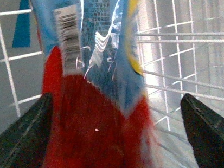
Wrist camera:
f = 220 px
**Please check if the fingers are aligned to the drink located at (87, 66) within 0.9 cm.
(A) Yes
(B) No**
B

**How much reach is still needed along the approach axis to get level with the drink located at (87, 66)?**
0.6 cm.

